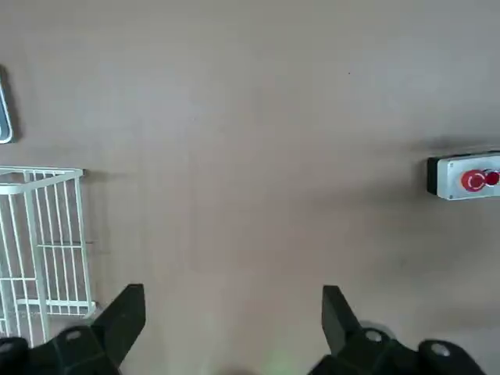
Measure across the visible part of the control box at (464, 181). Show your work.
Physical span ≈ 7.7 cm
Edges: (462, 155), (466, 198)
Span in pixels = √((466 - 462)² + (198 - 155)²) = 43 px
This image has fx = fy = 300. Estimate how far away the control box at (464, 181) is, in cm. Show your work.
Depth = focal length · physical span / span in pixels = 300 · 7.7 / 43 = 53.7 cm
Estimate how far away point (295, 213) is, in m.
0.61
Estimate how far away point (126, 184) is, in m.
0.60
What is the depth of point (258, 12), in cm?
53.4
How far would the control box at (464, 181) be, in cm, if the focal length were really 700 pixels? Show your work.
Depth = focal length · physical span / span in pixels = 700 · 7.7 / 43 = 125.3 cm
